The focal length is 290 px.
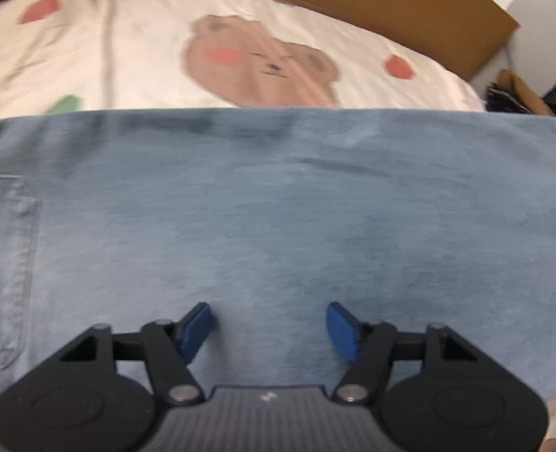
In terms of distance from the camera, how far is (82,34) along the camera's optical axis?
0.241 m

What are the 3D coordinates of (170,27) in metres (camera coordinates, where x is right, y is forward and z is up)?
(-0.136, 0.288, 0.258)

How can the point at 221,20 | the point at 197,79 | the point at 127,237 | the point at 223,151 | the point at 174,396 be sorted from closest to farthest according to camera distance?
the point at 174,396, the point at 127,237, the point at 223,151, the point at 197,79, the point at 221,20

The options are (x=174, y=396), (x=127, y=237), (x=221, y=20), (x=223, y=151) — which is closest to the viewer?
(x=174, y=396)

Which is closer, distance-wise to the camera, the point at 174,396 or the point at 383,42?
the point at 174,396

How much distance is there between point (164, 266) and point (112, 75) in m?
0.226

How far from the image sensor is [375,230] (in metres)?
0.179

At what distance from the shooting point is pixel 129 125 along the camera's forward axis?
184mm

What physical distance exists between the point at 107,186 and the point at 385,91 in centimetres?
34.3

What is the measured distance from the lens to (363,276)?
166mm

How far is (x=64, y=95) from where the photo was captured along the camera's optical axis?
213 millimetres

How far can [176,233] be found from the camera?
16.8 cm

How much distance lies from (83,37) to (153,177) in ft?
0.880

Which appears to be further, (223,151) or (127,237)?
(223,151)

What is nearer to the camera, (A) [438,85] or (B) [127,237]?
(B) [127,237]

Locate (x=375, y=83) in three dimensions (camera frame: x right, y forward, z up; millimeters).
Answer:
(130, 336, 190)

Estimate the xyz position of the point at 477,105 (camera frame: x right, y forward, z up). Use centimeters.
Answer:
(34.0, 37.2, 20.9)

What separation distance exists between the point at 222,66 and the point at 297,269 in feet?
0.775

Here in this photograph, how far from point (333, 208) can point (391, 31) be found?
1.237 ft

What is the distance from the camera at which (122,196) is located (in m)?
0.169

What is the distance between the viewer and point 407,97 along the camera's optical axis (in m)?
0.345

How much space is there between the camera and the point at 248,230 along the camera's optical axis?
0.571 ft

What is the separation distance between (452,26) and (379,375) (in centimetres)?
47.3
